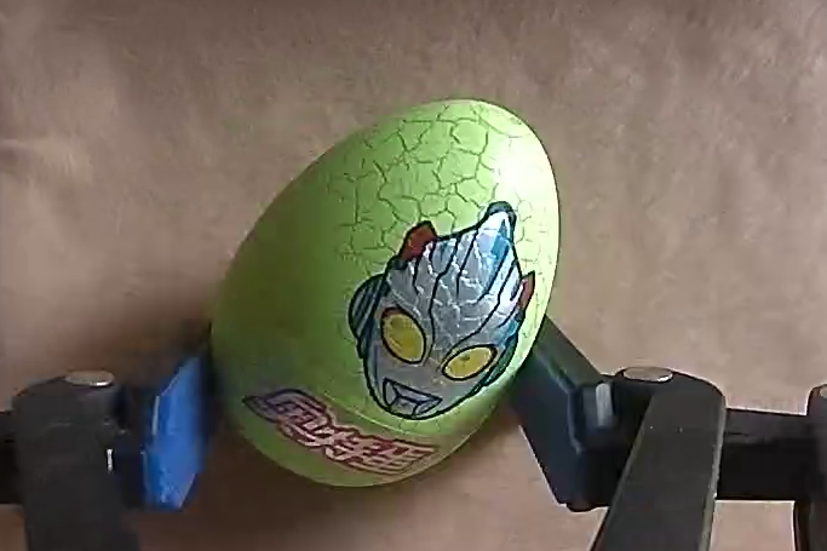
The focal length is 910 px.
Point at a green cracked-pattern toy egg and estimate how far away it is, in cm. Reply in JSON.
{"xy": [382, 299], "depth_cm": 11.2}
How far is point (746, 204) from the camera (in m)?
0.171
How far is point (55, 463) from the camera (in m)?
0.084
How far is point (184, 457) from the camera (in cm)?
11.5
